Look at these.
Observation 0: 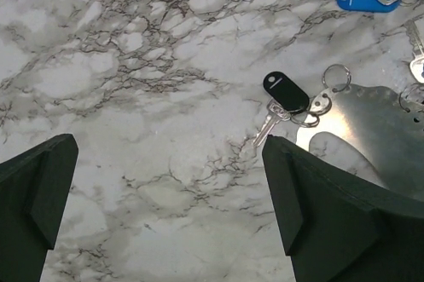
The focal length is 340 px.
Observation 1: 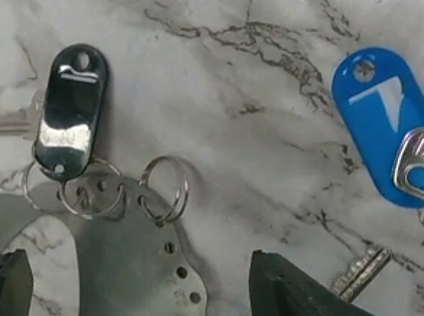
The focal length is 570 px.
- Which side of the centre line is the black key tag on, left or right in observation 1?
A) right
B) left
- B
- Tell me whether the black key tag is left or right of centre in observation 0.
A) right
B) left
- A
